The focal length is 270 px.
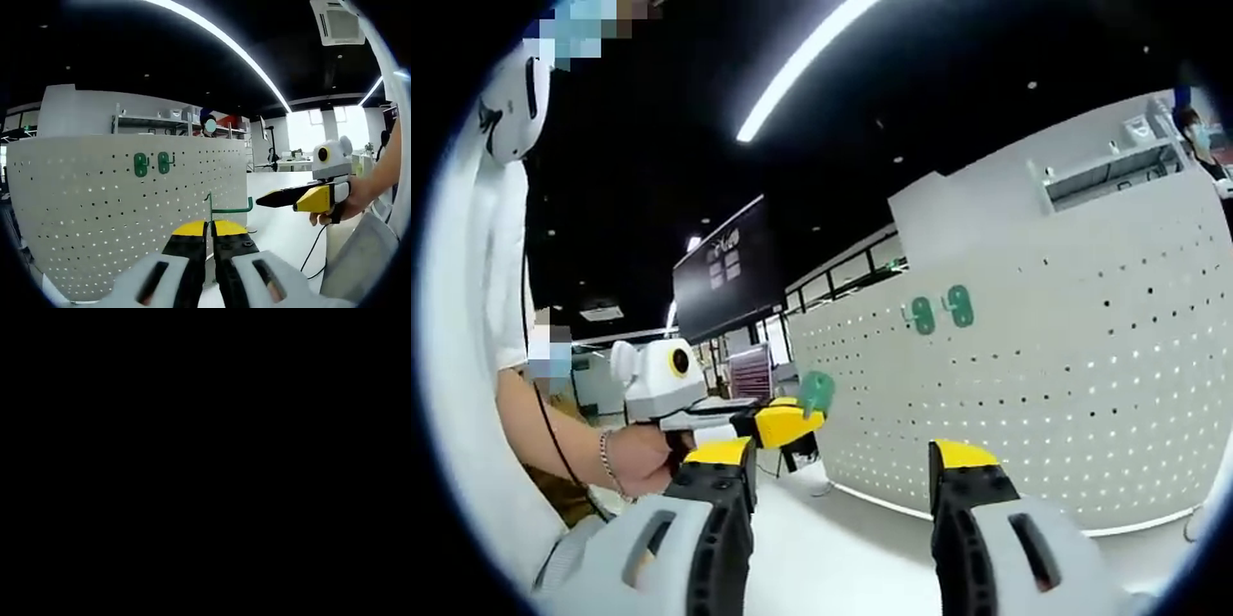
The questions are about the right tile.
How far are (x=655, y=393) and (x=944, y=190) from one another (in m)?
3.118

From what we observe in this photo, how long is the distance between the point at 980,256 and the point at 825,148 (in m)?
2.611

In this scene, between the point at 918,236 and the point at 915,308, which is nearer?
the point at 915,308

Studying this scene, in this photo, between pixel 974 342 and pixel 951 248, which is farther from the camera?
pixel 951 248

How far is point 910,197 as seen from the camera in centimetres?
291.2

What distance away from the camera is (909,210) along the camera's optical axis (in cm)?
293.9

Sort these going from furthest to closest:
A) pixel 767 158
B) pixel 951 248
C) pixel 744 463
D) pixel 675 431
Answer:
pixel 951 248 > pixel 767 158 > pixel 675 431 > pixel 744 463

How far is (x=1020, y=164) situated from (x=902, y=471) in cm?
288.2

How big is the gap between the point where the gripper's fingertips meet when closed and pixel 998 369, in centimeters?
19.4

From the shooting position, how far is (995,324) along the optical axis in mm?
244

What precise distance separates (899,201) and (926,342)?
3115 mm

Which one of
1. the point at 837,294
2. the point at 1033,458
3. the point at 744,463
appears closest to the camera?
the point at 744,463

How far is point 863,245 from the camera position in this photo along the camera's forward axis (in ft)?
13.911

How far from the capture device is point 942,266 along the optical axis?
282mm

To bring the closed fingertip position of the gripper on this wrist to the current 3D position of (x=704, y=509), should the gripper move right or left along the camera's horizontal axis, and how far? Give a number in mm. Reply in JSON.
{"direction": "left", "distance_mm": 49}

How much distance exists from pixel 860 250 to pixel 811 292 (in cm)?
139.5

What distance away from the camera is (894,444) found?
367 millimetres

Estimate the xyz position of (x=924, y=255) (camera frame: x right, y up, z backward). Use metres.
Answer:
(0.954, 0.675, -2.860)

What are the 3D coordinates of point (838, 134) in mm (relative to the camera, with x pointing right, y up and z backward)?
(1, 1704, -2141)

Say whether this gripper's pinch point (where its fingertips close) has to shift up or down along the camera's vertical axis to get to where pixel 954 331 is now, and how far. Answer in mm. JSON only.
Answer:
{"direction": "up", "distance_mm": 37}

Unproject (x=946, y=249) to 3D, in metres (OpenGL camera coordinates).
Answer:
(1.152, 0.705, -2.686)

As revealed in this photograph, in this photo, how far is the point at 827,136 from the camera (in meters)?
2.156

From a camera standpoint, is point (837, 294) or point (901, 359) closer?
point (901, 359)

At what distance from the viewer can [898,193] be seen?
3.021 m

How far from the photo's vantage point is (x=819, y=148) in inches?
90.32

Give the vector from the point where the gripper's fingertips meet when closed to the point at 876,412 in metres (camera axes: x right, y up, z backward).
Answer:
(0.047, -0.090, -0.260)

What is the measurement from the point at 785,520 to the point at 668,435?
357mm
